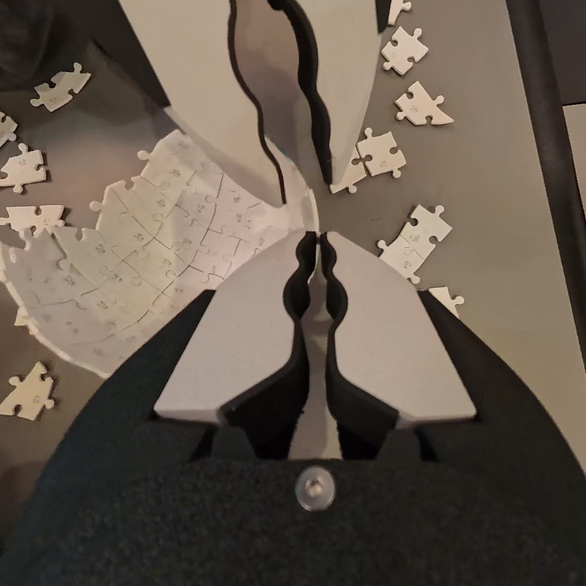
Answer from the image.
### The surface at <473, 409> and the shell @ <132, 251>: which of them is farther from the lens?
the shell @ <132, 251>

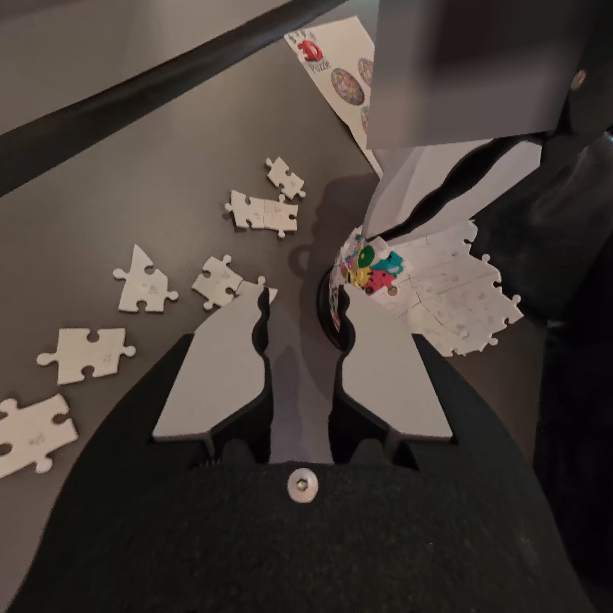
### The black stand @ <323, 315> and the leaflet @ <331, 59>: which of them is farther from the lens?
the leaflet

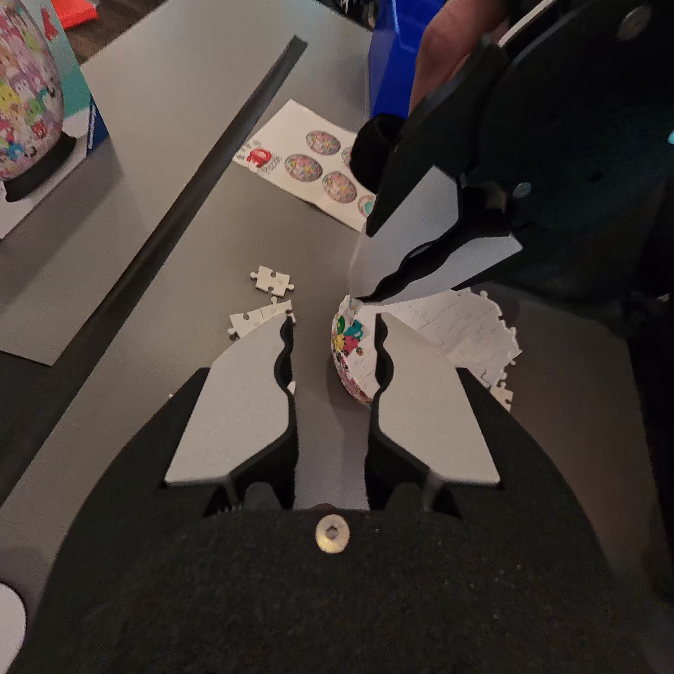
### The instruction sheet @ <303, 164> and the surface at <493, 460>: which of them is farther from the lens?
the instruction sheet @ <303, 164>

